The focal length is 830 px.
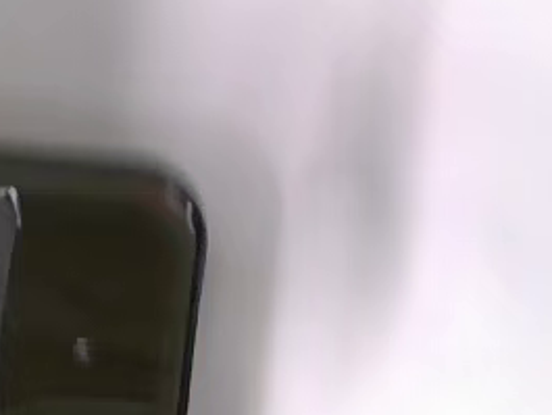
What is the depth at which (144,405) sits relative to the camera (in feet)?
0.475

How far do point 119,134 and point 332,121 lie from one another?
0.041 meters

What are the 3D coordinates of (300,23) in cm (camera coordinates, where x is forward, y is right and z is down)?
(16.6, 0.5, -3.7)

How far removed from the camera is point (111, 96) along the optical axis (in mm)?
158

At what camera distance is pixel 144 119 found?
6.21 inches

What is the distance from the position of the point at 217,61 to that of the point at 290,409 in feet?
0.222

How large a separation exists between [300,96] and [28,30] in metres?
0.056

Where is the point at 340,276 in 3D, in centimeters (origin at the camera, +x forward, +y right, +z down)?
(15.6, 1.2, 1.3)

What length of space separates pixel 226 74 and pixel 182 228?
0.032m

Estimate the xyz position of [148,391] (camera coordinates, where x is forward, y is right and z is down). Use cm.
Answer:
(14.6, -2.3, 3.2)

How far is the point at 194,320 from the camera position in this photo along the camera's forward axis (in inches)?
5.93

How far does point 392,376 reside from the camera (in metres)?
0.152

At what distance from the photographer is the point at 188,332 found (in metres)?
0.150

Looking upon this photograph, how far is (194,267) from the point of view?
0.501ft

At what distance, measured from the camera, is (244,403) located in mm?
149

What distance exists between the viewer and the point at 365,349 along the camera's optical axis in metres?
0.153

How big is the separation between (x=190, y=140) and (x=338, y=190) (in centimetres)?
3.0
